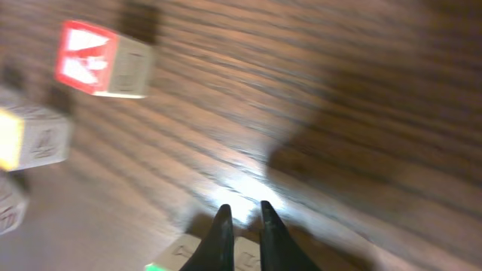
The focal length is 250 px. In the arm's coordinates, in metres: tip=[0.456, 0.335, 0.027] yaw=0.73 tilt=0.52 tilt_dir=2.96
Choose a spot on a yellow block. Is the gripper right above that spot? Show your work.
Yellow block: pixel (12, 123)
Where the gripper would land: (258, 202)
Offset right in the image ~ -0.132 m
Offset up in the image ~ 0.040 m
Image right, in the arm's axes = (cos(yaw), sin(yaw)) = (cos(0.73), sin(0.73)) = (0.745, 0.667)
Image up, in the arm's axes = (-sin(yaw), cos(yaw)) = (-0.667, 0.745)
Move = offset right * image right + offset up * image up = -0.132 * (0.745, 0.667) + 0.040 * (-0.667, 0.745) = (-0.125, -0.058) m
New position = tip + move = (0.456, 0.335) + (-0.125, -0.058) = (0.331, 0.277) m
Distance to move = sqrt((-0.125)**2 + (-0.058)**2) = 0.138 m
Lined up (within 0.02 m)? 0.138 >= 0.02, so no
